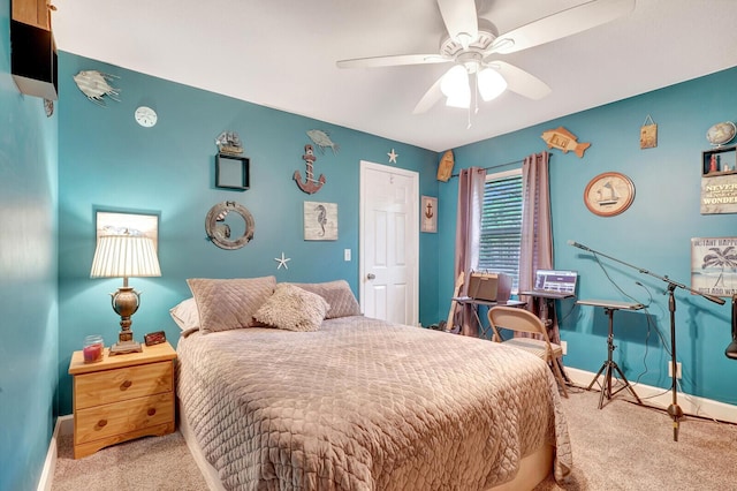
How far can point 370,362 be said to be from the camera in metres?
1.68

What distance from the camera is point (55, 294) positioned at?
2180 mm

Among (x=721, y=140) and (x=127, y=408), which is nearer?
(x=127, y=408)

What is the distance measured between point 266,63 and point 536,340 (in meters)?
3.10

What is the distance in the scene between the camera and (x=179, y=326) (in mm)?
2652

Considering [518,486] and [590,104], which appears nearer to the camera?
[518,486]

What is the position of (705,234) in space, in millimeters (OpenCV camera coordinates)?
(2504, -81, 2604)

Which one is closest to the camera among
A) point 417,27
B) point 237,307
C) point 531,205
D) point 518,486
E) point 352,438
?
point 352,438

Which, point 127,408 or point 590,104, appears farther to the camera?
point 590,104

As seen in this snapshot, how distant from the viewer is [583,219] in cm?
326

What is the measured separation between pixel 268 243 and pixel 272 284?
0.57 m

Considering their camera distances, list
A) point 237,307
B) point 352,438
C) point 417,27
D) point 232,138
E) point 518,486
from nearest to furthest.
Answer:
1. point 352,438
2. point 518,486
3. point 417,27
4. point 237,307
5. point 232,138

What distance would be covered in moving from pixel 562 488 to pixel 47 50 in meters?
2.85

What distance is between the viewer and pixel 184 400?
6.61 feet

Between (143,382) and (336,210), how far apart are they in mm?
2151

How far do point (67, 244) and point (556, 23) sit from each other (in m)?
3.05

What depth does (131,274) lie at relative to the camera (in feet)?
7.05

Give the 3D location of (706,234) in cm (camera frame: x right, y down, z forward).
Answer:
(251, -8, 260)

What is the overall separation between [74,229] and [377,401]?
2341 millimetres

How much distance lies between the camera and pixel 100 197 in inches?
94.8

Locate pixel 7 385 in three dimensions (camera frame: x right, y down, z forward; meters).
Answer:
(-1.15, 0.44, 1.11)

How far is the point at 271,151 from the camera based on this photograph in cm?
318

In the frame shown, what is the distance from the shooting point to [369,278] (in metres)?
3.85
